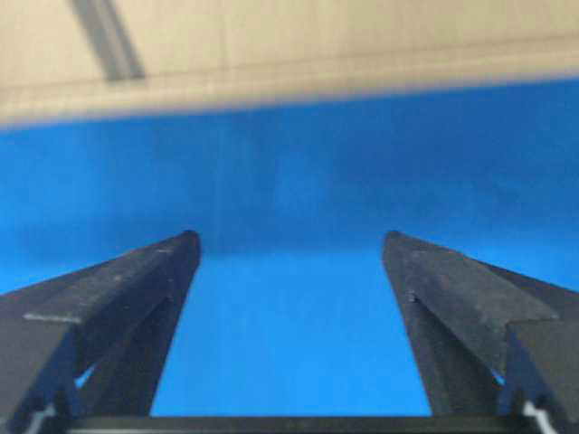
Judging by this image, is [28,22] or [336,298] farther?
[336,298]

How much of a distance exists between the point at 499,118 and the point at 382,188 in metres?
0.045

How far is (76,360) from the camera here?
8.9 cm

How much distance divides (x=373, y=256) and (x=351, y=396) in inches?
2.15

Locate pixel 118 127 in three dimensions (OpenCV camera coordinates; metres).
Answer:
(-0.055, -0.032, 0.194)

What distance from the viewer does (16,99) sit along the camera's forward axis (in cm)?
12.4

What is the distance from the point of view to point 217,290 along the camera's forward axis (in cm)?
20.9

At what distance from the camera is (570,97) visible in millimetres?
194

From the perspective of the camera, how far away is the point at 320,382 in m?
0.218

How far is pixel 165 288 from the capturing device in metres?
0.137

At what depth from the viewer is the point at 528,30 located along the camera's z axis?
0.125 meters

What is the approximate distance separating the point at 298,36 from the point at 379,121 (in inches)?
3.03

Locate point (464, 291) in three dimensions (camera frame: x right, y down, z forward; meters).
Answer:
(0.032, 0.012, 0.105)

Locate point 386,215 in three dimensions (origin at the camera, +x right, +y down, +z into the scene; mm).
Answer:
(35, -3, 204)

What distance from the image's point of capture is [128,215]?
20.2cm

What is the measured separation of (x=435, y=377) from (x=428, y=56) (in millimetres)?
68

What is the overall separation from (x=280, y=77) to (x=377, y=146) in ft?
0.258

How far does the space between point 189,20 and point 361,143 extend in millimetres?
89

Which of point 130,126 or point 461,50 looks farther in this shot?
point 130,126

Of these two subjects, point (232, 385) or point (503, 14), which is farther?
point (232, 385)

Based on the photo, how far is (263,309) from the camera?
21.1cm
